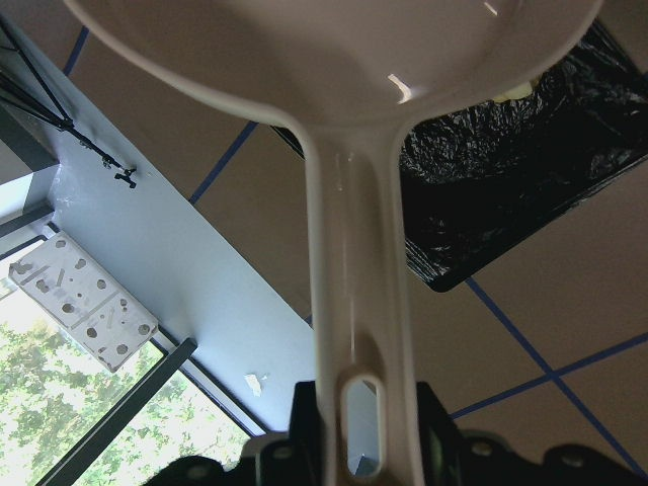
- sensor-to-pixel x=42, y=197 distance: 2.02 metres
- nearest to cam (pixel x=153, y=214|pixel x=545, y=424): pixel x=545, y=424
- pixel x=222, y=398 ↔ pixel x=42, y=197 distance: 1.18 metres
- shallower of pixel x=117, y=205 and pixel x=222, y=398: pixel x=117, y=205
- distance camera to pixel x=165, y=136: 0.62 metres
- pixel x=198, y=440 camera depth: 2.10 metres
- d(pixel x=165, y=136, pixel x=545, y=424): 0.63 metres
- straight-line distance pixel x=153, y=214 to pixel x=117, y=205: 0.17 metres
